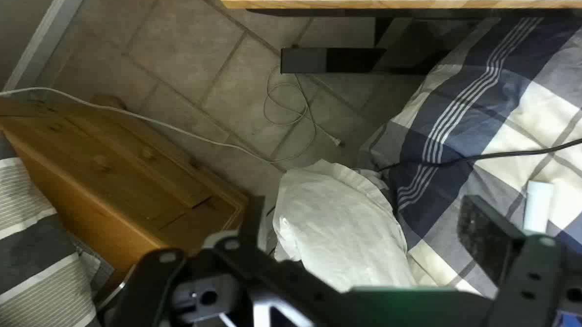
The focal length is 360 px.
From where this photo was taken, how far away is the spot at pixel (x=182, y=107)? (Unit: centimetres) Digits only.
126.5
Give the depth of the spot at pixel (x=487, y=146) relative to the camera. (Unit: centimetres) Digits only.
54.8
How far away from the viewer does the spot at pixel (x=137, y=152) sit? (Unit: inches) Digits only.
40.3
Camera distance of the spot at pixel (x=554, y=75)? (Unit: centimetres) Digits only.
52.6
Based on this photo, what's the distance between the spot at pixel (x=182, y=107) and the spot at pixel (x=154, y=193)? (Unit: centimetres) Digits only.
48.1
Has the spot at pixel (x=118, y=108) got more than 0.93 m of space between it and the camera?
yes
